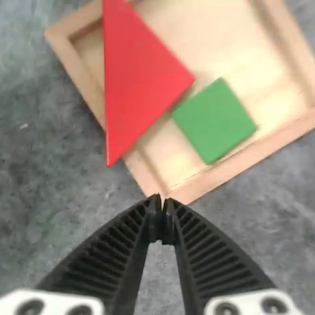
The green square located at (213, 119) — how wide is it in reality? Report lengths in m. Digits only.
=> 0.034
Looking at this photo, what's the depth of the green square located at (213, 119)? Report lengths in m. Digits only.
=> 0.159
